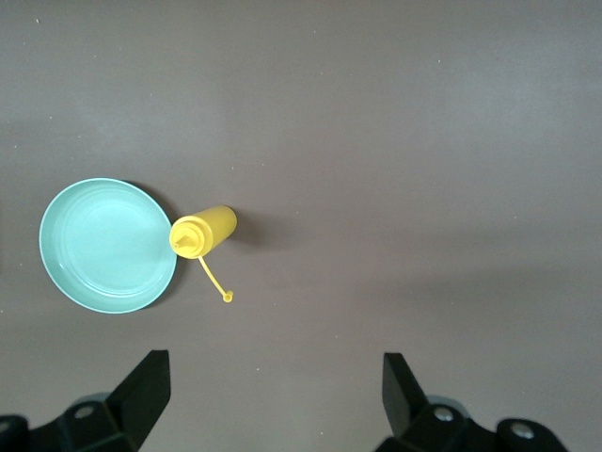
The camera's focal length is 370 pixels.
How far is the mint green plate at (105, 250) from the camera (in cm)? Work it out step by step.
Physical size ≈ 19.8 cm
Opposite edges: (94, 179), (119, 313)
Size in the image = √((119 − 94)² + (313 − 179)²) = 136 px
Depth = focal length × physical size / size in the image = 370 × 19.8 / 136 = 53.9 cm
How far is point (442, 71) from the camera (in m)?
0.487
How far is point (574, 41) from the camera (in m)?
0.477
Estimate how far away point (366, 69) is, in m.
0.489
